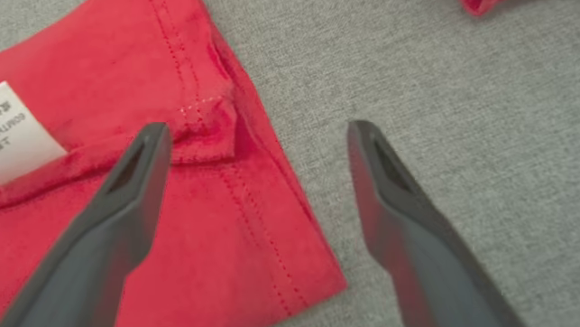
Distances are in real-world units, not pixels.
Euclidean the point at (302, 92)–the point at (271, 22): 3.5 centimetres
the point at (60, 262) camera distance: 6.9 centimetres
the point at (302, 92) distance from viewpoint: 15.9 centimetres
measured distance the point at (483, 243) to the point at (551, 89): 5.4 centimetres
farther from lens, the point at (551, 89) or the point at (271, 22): The point at (271, 22)
